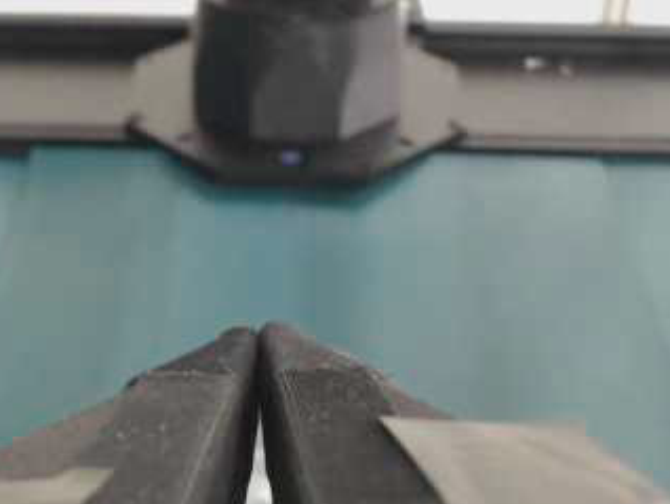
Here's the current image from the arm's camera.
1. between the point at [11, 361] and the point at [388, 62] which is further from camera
point at [388, 62]
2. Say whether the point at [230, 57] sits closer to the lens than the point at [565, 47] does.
yes
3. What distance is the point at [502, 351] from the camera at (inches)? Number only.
25.3
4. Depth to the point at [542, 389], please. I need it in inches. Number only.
24.3
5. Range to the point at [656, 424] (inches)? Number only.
23.6
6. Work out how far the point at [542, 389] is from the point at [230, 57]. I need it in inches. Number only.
11.4
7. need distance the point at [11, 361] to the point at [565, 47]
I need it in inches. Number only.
20.6
